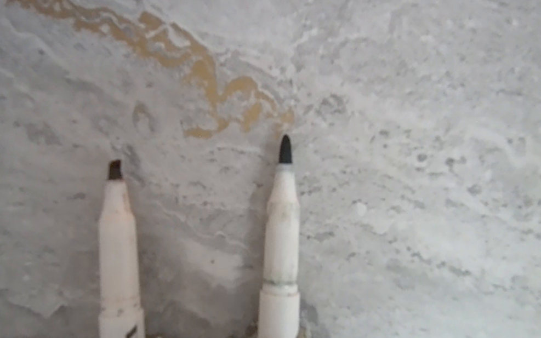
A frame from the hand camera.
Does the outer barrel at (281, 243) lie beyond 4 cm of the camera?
yes
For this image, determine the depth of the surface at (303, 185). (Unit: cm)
approximately 9.7 cm
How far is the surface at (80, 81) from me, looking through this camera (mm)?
approximately 91 mm
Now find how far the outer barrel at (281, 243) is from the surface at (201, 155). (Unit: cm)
approximately 2.9 cm
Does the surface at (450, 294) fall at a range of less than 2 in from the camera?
no
